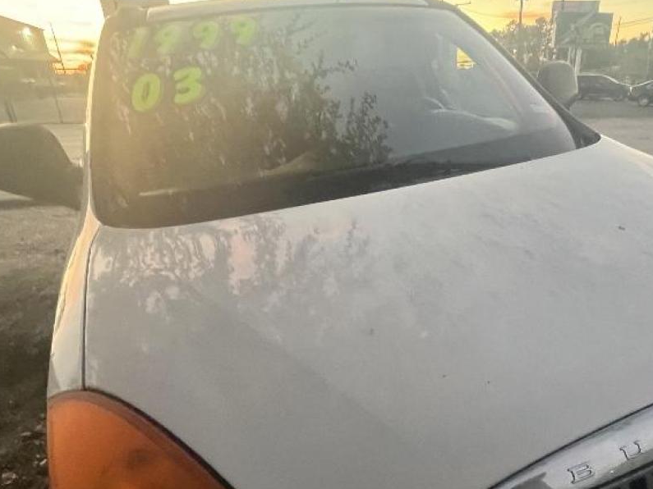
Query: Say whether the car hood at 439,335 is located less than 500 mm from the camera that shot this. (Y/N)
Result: N
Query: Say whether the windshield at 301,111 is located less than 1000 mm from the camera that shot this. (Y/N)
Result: N
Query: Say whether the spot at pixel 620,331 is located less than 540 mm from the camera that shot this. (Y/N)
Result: N
